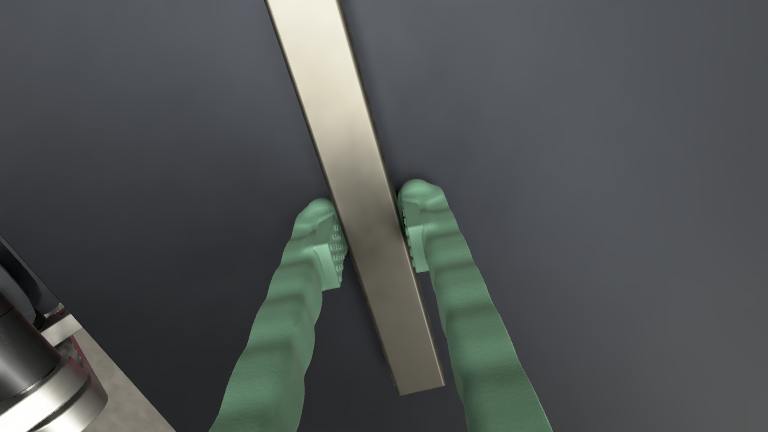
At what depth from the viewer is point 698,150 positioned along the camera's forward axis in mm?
171

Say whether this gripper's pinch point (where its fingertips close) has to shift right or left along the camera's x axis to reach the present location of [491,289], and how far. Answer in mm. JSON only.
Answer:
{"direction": "right", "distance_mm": 56}

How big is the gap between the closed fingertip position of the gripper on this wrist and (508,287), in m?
0.074

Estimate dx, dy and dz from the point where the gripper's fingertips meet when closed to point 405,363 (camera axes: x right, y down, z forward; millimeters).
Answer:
(15, 66, 13)

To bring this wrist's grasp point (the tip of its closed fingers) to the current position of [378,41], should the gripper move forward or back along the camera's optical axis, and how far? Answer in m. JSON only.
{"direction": "back", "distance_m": 0.021}

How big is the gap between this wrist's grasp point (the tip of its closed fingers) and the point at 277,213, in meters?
0.042

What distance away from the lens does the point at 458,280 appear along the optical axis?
103 millimetres

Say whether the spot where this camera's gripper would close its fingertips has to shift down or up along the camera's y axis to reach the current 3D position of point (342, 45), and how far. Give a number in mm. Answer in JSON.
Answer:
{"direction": "up", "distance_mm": 58}

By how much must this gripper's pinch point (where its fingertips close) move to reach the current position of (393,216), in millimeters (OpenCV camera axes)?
(8, -1, -14)

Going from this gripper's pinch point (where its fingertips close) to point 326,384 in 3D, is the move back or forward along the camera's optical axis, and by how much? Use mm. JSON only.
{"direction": "forward", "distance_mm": 40}

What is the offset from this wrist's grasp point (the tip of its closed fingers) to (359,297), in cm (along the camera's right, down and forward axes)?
(-0.7, 3.8, 2.0)

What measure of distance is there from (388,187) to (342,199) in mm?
18

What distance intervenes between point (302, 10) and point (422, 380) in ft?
0.527

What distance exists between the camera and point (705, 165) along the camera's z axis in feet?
0.568

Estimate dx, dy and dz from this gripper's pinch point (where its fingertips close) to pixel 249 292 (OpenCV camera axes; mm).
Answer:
(-58, 35, 18)

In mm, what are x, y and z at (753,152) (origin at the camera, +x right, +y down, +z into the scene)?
(155, -27, 171)

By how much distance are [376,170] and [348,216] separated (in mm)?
21

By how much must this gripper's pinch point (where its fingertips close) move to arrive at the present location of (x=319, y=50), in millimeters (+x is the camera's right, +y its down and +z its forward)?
(-17, -56, -37)

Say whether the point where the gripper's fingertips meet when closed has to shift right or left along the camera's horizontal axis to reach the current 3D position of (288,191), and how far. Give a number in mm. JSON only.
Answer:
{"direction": "left", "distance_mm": 36}

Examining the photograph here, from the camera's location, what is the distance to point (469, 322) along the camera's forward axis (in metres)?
0.088
